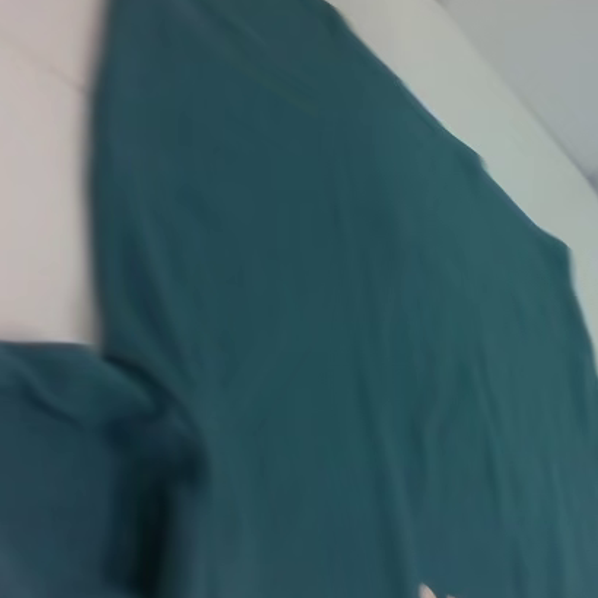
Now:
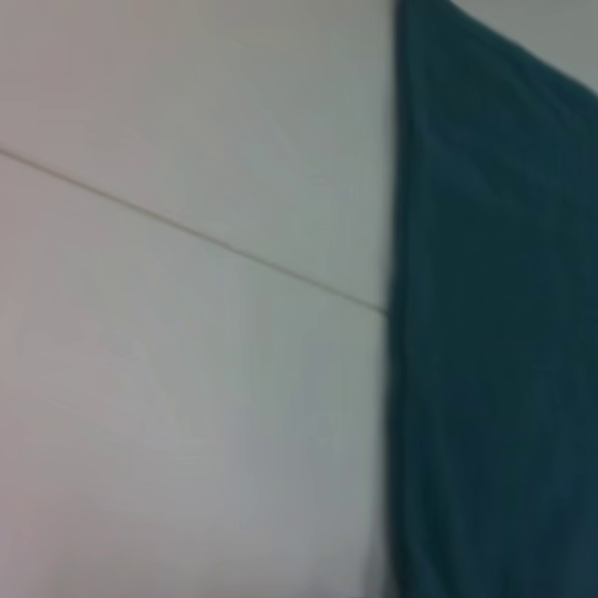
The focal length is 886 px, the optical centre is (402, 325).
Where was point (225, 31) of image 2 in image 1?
out of view
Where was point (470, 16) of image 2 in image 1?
out of view
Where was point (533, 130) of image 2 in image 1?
[256, 0]
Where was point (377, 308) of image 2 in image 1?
[74, 84]
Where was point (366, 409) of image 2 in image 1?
[53, 163]
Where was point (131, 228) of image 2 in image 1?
out of view
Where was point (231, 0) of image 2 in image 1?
out of view
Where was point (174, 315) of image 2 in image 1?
out of view
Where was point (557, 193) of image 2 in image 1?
[273, 60]
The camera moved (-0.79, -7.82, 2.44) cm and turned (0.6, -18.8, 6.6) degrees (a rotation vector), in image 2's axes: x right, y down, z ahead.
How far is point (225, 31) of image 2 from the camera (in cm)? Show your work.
Match in image 1: out of view, so can't triangulate
Depth by eye ~ 41.7 cm
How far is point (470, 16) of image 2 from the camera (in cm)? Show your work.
Match in image 1: out of view, so can't triangulate
Depth by eye ~ 58.0 cm
